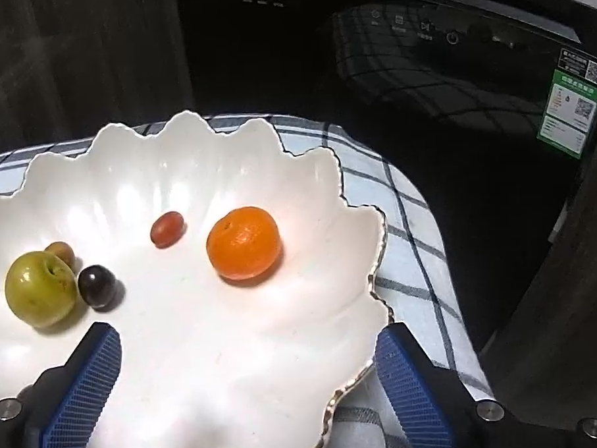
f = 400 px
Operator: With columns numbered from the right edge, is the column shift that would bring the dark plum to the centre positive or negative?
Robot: negative
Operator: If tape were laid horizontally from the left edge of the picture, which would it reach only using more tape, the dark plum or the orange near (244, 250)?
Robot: the orange
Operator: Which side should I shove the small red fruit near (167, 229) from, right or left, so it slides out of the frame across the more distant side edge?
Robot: left
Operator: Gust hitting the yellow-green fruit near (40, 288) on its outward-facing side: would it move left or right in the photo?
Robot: right
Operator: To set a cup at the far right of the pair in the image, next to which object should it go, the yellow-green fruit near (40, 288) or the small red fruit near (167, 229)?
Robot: the small red fruit
